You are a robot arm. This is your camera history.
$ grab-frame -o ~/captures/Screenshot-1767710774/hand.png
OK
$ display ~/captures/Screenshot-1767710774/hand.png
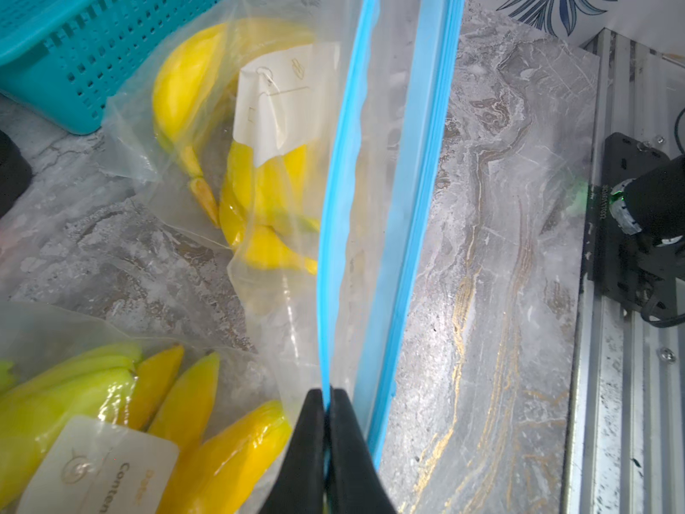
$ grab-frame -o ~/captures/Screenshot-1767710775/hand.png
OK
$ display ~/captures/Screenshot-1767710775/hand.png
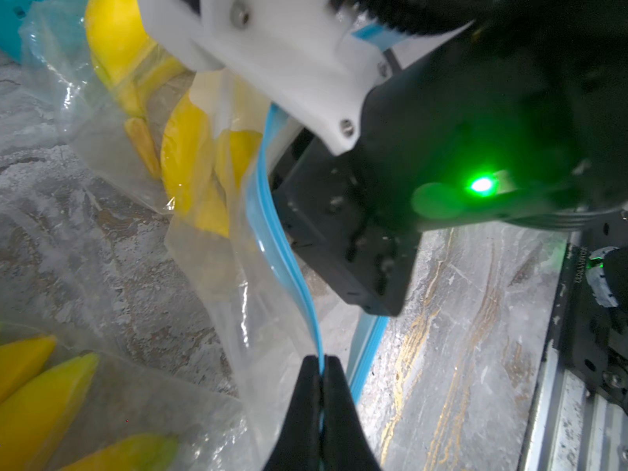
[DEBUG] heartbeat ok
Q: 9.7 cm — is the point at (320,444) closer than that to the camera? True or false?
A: True.
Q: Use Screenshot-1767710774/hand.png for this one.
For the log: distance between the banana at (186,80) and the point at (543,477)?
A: Approx. 36.4 cm.
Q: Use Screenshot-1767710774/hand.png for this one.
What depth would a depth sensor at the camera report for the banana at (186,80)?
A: Approx. 17.3 cm.
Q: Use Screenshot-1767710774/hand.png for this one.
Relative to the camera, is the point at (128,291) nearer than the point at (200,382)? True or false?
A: False.
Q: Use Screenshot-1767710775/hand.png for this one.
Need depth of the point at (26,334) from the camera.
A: Approx. 16.6 cm.
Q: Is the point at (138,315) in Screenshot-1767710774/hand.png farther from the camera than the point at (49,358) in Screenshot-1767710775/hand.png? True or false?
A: True.
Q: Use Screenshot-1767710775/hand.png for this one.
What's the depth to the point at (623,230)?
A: Approx. 27.6 cm.
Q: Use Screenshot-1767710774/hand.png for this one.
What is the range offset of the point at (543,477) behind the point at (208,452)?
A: Approx. 7.1 cm.
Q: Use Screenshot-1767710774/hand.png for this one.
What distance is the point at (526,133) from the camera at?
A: Approx. 34.3 cm.
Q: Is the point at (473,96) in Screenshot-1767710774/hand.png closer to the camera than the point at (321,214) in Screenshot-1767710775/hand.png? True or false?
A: False.
